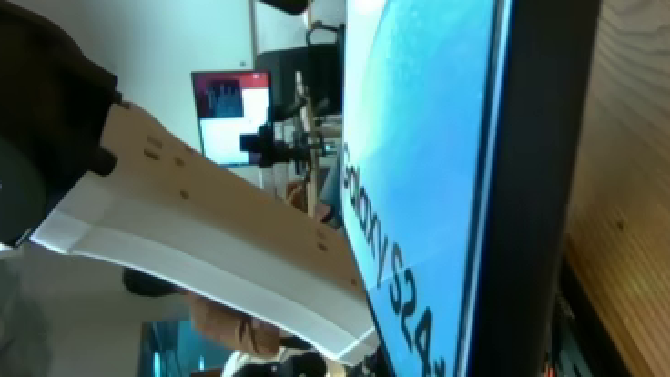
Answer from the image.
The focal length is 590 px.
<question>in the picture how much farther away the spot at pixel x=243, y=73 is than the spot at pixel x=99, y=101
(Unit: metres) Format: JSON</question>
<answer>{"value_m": 2.83}</answer>
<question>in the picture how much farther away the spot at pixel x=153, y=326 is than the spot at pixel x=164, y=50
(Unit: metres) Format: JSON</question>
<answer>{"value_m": 0.80}</answer>
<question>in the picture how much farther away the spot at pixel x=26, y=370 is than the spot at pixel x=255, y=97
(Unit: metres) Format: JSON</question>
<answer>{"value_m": 1.48}</answer>
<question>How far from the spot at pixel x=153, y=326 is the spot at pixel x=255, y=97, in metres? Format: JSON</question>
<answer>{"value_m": 2.55}</answer>
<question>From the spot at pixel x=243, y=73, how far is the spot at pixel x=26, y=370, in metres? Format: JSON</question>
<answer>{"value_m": 2.98}</answer>
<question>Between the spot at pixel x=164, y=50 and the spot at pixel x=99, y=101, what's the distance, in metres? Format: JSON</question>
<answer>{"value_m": 4.03}</answer>
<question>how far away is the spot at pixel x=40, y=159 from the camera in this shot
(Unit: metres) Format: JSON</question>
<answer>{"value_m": 0.24}</answer>
